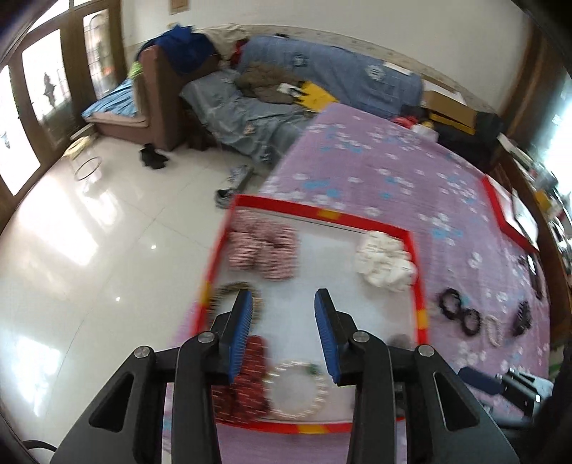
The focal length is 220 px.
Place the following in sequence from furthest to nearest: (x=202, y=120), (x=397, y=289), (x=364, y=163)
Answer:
(x=202, y=120) → (x=364, y=163) → (x=397, y=289)

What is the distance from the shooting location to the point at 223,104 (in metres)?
1.240

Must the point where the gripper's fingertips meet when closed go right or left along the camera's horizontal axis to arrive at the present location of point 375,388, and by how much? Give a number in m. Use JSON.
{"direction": "right", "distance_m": 0.027}

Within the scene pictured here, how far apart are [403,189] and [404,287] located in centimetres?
24.1

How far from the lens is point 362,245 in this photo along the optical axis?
0.924 feet

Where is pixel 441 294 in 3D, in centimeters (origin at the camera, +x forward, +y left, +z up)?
(27.5, -24.6, -8.9)

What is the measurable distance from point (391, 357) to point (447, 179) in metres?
0.600

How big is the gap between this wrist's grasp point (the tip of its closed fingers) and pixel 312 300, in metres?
0.125

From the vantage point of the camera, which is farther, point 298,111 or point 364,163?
point 298,111

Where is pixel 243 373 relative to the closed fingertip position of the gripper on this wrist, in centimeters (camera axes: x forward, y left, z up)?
(3.8, 3.7, -8.7)

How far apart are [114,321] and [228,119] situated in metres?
1.362

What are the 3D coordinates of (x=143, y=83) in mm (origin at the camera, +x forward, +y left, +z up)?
(1029, 1005, 1106)

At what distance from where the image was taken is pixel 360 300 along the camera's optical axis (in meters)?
0.255

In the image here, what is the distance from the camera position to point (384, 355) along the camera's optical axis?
6.4cm

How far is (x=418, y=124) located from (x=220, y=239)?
131.5 centimetres

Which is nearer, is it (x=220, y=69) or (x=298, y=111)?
(x=298, y=111)

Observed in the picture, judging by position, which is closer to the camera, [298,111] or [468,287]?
[468,287]

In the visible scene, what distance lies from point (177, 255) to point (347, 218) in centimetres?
104.6

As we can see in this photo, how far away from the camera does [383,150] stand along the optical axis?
475 mm

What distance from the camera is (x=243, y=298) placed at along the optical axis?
0.108 metres

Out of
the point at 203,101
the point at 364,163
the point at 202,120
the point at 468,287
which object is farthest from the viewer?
the point at 202,120

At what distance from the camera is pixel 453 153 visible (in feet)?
1.752

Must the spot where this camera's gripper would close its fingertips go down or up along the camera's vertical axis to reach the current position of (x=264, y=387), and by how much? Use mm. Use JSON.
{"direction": "down", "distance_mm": 101}

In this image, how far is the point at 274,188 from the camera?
13.68 inches

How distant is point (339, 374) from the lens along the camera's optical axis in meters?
0.063

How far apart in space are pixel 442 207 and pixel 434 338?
297 millimetres

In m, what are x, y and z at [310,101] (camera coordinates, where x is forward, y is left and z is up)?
(1.279, -0.171, 0.927)
